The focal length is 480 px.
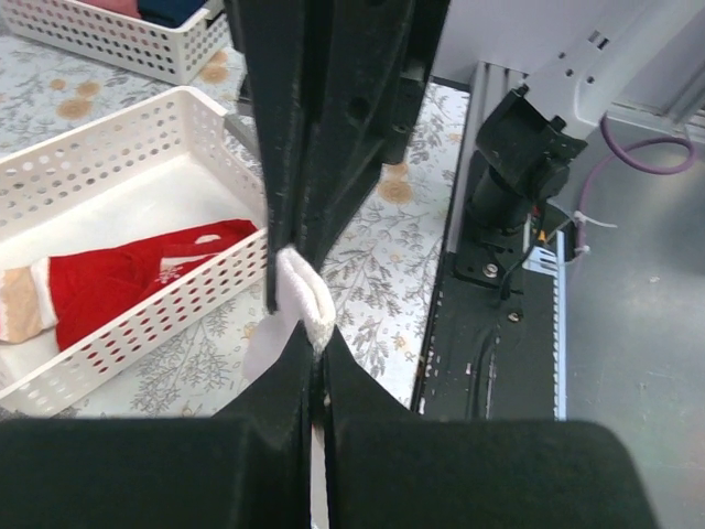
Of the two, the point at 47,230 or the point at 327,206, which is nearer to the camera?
the point at 327,206

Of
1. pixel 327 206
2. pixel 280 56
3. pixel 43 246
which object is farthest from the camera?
pixel 43 246

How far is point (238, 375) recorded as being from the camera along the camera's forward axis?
16.04 inches

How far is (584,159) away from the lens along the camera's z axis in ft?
2.11

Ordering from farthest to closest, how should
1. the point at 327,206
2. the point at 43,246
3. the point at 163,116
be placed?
the point at 163,116 → the point at 43,246 → the point at 327,206

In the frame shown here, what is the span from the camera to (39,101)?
561mm

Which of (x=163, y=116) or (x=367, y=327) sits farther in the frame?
(x=163, y=116)

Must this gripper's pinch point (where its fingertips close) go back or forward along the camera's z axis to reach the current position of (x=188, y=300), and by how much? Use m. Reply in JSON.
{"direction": "forward", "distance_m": 0.241}

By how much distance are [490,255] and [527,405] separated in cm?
15.8

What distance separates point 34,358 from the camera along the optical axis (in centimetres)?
38.2

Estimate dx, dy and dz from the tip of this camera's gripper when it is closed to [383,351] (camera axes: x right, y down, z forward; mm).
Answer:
(39, 60, 292)

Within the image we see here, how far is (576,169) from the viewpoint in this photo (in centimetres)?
62.9

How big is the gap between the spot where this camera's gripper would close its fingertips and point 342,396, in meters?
0.06

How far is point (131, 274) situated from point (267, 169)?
330 mm

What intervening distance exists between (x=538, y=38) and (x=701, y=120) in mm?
279

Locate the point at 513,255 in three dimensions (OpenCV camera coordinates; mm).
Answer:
(171, -10, 515)

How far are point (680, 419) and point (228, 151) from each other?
506 millimetres

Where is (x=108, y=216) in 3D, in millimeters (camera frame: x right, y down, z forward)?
(-255, -50, 479)

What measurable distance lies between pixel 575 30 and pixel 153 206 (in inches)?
24.32

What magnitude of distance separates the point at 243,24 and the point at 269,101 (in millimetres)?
23

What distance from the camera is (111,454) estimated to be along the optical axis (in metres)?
0.03

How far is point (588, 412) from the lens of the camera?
1.426 ft

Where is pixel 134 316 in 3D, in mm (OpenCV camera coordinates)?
(-163, 39, 344)

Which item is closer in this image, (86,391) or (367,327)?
(86,391)

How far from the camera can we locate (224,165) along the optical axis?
1.664 ft

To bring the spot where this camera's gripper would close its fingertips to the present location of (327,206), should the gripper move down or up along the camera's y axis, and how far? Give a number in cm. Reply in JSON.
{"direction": "up", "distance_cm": 4.0}

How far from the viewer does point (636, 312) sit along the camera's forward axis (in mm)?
509
